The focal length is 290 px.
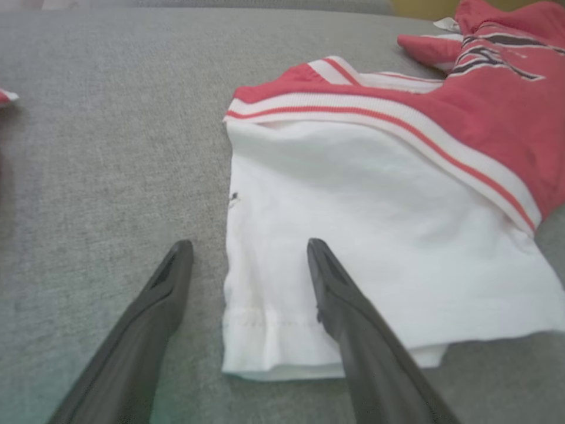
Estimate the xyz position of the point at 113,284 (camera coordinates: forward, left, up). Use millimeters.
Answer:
(86, 54, -23)

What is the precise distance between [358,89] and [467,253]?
0.269 ft

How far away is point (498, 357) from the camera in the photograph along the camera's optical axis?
107 millimetres

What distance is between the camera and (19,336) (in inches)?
2.78

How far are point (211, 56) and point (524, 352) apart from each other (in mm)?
217

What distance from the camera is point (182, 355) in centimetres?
8.0

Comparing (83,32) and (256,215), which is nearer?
(256,215)

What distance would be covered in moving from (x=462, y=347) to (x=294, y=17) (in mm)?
284

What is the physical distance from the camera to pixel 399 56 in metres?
0.24

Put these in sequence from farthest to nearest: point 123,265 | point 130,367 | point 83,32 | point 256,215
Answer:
point 83,32
point 256,215
point 123,265
point 130,367

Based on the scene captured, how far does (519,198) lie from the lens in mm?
126

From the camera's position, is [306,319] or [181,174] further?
[181,174]

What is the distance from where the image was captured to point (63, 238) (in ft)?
0.29

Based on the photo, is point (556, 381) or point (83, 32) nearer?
point (556, 381)

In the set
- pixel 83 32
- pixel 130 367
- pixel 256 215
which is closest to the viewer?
pixel 130 367

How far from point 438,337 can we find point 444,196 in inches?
2.16

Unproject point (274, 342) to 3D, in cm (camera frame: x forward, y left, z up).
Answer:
(8.5, 0.2, -3.9)

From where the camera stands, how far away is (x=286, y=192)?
0.397 feet

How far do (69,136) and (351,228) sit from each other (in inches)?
4.94

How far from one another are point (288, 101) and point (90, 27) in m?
0.16

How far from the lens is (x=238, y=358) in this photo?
0.263ft

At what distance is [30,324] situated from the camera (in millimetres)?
73

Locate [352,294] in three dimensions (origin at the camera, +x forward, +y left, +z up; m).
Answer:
(0.080, -0.019, -0.023)
